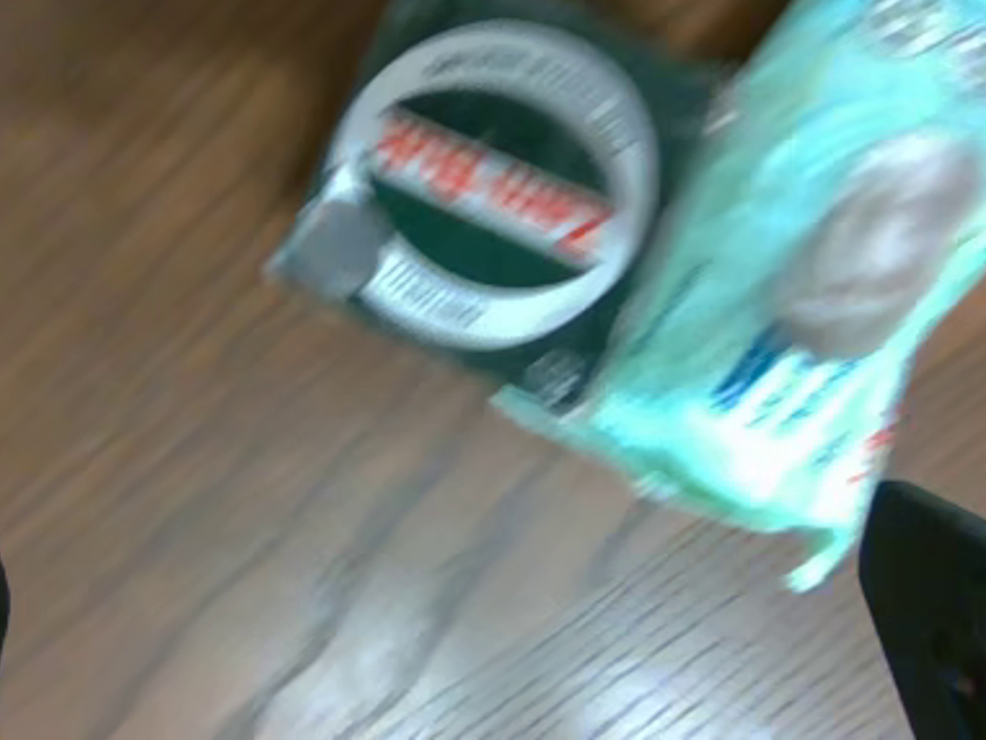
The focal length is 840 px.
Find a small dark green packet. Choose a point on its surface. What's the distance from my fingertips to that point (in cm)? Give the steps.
Where the fingertips would meet: at (409, 579), depth ~ 9.5 cm
Small dark green packet: at (518, 128), depth ~ 14.7 cm
Forward = object depth - fingertip depth = 14.7 - 9.5 = 5.2 cm
Right of the fingertips ~ 1.9 cm
Down from the fingertips ~ -6.0 cm
Distance = sqrt(forward**2 + right**2 + down**2) = sqrt(5.2**2 + 1.9**2 + (-6.0)**2) = 8.2 cm
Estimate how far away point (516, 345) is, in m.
0.15
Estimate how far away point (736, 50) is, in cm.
17.4
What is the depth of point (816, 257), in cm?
14.8
